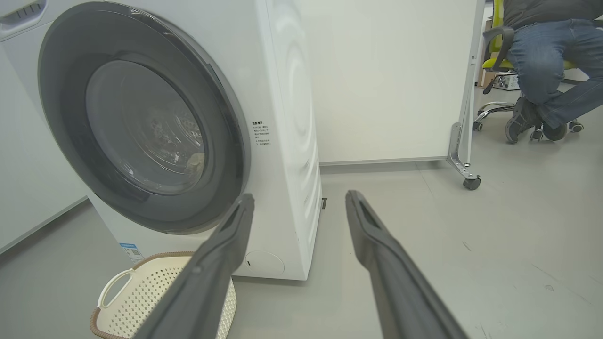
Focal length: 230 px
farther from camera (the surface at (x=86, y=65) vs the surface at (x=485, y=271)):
the surface at (x=485, y=271)
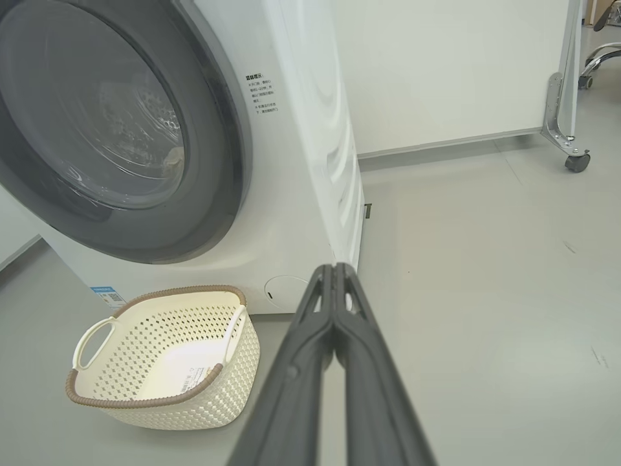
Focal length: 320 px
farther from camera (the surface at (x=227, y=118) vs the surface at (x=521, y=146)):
the surface at (x=521, y=146)
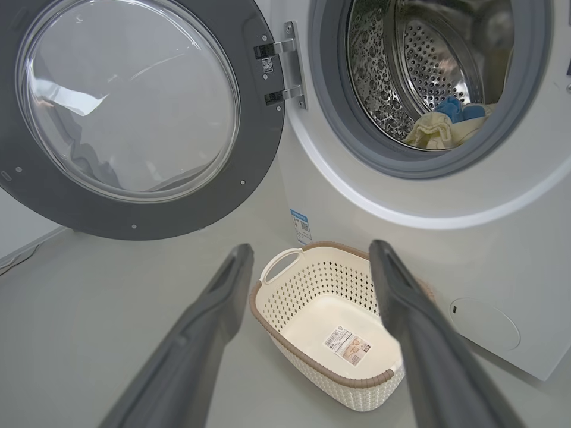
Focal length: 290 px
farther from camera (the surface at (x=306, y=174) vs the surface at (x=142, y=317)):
the surface at (x=142, y=317)
